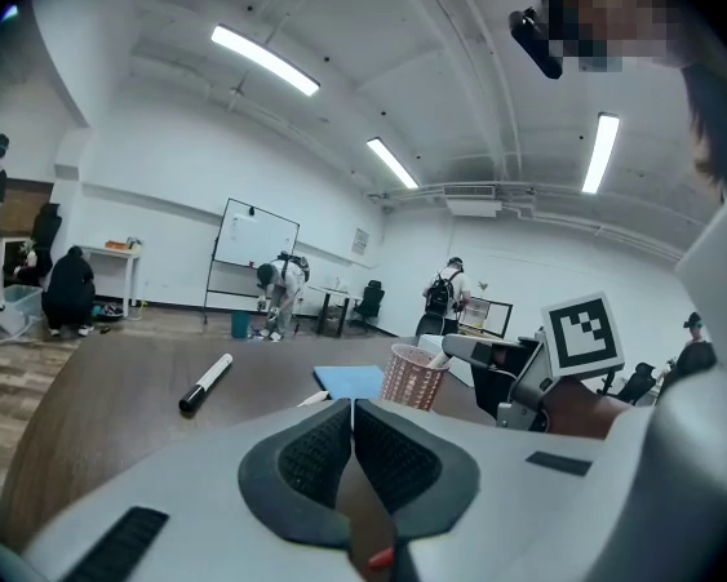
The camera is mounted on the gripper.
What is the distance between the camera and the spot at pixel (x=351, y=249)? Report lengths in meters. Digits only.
4.389
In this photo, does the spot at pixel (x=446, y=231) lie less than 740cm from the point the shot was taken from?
Yes.
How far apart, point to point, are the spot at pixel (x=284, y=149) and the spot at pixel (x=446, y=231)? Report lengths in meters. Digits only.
3.501
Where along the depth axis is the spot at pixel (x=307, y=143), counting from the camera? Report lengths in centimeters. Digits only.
286.7
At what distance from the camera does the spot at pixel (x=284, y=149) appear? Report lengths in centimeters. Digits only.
280.0
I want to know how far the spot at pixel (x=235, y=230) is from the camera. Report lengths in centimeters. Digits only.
245.2
